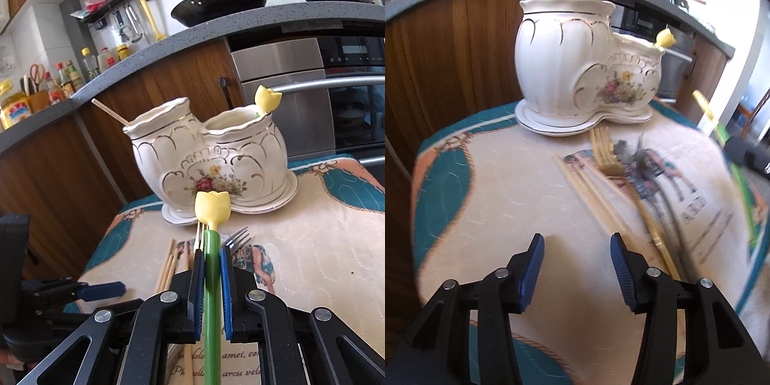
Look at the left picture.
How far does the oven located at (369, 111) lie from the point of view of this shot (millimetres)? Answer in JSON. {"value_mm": 366}
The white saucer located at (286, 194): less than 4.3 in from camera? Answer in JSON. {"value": false}
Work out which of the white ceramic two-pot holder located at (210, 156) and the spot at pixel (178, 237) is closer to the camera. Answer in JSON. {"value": "white ceramic two-pot holder located at (210, 156)"}
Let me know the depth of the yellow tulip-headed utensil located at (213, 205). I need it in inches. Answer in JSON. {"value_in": 5.7}
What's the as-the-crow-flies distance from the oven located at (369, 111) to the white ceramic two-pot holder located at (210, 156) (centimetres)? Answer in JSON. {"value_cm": 47.0}
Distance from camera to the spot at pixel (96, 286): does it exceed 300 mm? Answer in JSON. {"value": false}
